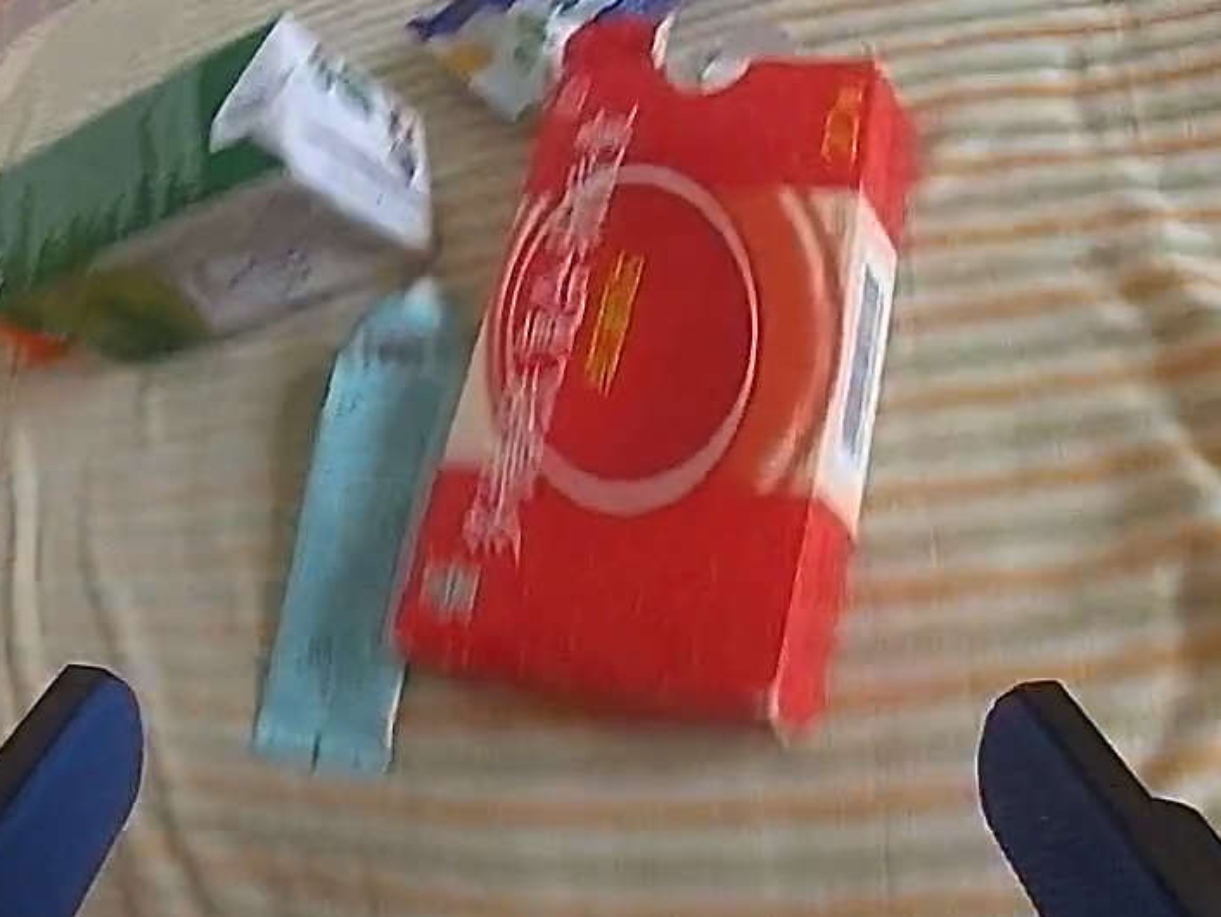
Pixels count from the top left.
What distance separates the green carton at column 260, row 180 from the camera?
Answer: 0.215 m
What does the red box at column 644, row 500 measure across?
Answer: 0.078 m
So how far away from us is the red box at column 644, row 500 in this picture?
Answer: 0.181 m
